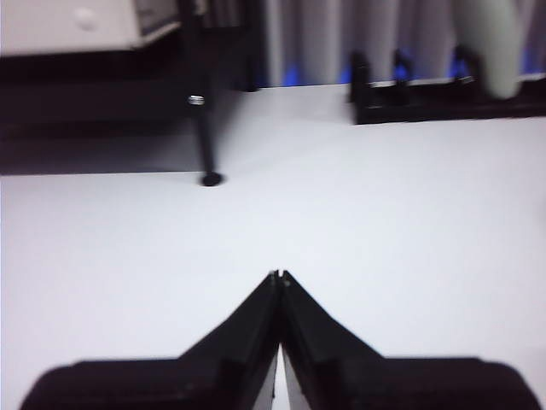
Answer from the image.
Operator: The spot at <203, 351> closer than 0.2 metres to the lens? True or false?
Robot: True.
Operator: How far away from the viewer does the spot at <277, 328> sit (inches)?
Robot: 4.4 inches.
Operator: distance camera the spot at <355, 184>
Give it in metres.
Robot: 0.412 metres.
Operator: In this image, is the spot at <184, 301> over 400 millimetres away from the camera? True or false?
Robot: False.
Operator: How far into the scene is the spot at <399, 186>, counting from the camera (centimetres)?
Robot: 40.4 centimetres.
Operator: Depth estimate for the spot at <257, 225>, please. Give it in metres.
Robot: 0.359 metres.
